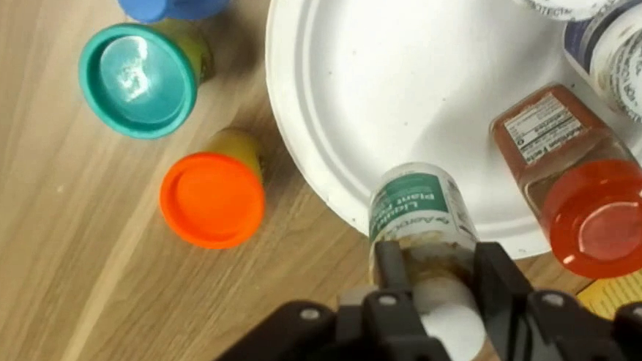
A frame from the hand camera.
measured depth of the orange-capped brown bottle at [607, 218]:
18.9 cm.
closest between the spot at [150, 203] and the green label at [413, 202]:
The green label at [413, 202].
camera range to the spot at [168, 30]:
24.5 cm.
